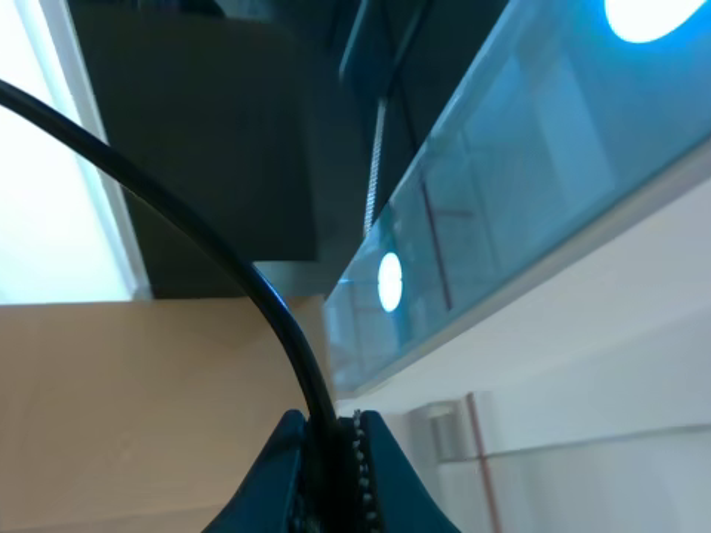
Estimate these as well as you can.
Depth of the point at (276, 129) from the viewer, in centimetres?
67

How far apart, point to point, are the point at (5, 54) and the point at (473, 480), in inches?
139

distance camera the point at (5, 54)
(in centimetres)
42

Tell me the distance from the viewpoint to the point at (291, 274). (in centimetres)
113

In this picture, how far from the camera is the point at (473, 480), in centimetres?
333

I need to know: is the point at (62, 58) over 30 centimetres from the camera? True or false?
True.

